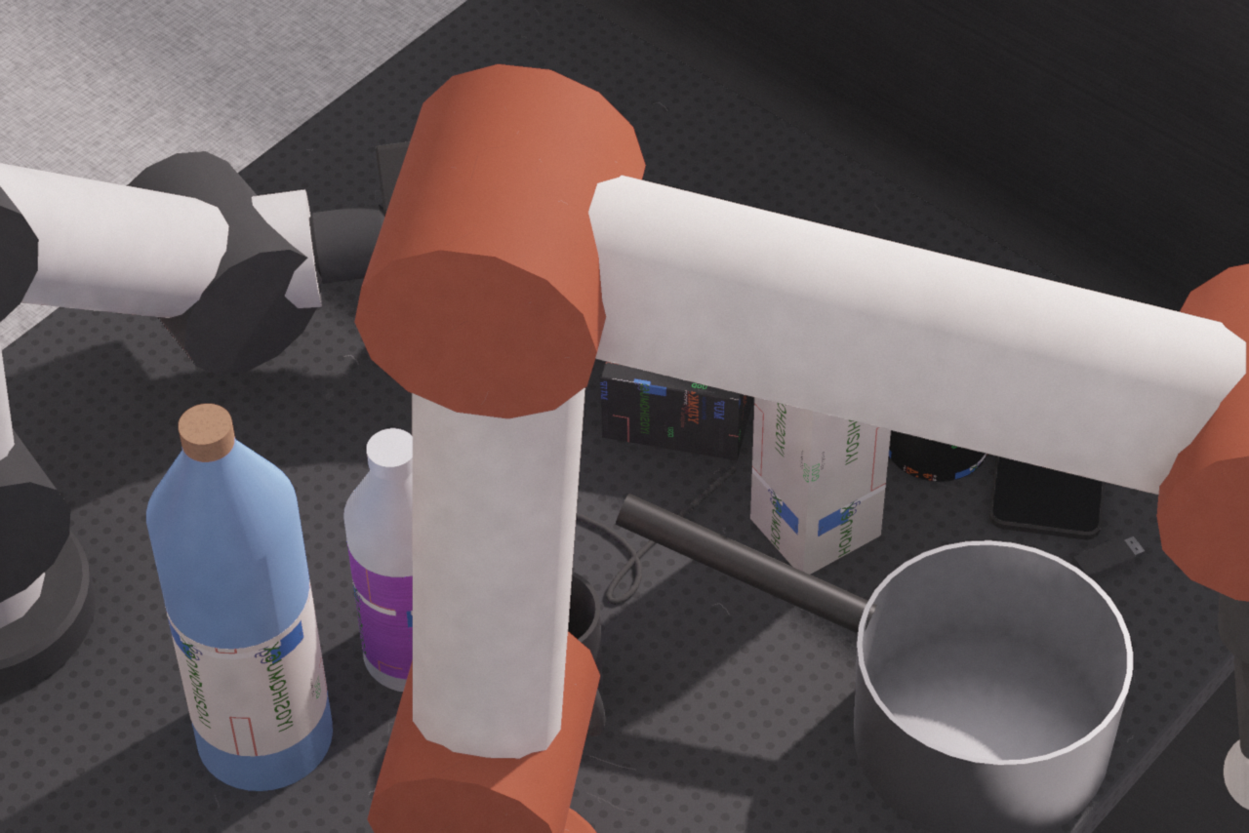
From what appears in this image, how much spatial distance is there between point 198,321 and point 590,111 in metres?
0.678

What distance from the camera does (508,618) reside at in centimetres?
143.9

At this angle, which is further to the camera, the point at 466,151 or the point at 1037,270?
the point at 1037,270

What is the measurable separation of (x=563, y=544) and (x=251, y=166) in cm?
83.2

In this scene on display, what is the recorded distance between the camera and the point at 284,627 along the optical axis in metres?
1.693

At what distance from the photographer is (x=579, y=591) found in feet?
5.952

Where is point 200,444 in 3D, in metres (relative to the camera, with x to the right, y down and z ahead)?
(-0.238, 0.016, 1.587)

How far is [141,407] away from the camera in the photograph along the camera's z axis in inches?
79.35

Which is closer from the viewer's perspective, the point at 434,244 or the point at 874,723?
the point at 434,244

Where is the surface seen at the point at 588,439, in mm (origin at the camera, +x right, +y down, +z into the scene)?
(-25, 16, 1991)

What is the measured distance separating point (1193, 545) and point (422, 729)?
1.543 feet

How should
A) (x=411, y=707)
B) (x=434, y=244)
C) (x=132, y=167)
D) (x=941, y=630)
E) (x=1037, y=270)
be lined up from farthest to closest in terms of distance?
(x=132, y=167), (x=1037, y=270), (x=941, y=630), (x=411, y=707), (x=434, y=244)

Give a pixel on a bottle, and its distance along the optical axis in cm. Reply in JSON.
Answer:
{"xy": [240, 608], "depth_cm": 165.8}

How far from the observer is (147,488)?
1967 mm

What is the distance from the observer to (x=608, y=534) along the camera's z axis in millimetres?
1933

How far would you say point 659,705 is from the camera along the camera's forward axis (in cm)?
184.4

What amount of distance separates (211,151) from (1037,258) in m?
1.318

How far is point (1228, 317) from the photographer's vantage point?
129.0 cm
